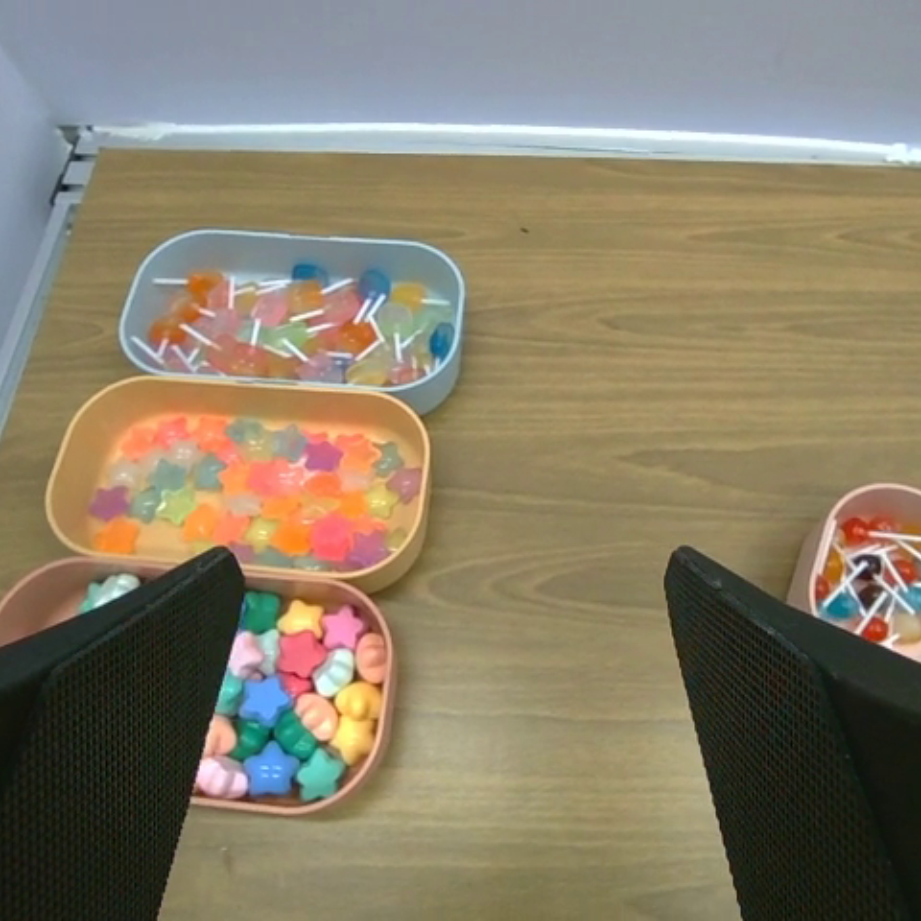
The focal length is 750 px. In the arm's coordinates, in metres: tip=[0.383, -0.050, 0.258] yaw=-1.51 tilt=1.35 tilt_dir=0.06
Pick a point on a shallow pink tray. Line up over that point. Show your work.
Shallow pink tray: pixel (47, 595)
Where the gripper would land: (467, 736)
Gap right in the picture ≈ -0.205 m
Gap up in the picture ≈ 0.061 m
Picture right, in the arm's axes = (cos(yaw), sin(yaw)) = (cos(-1.51), sin(-1.51)) = (0.061, -0.998)
Picture up, in the arm's axes = (-sin(yaw), cos(yaw)) = (0.998, 0.061)
Move = gap right · picture right + gap up · picture up = -0.205 · (0.061, -0.998) + 0.061 · (0.998, 0.061) = (0.048, 0.208) m
New position = tip + move = (0.383, -0.050) + (0.048, 0.208) = (0.431, 0.158) m
Distance to move = √(0.048² + 0.208²) = 0.213 m
Lined up to begin with (within 0.02 m)? 0.213 ≥ 0.02, so no
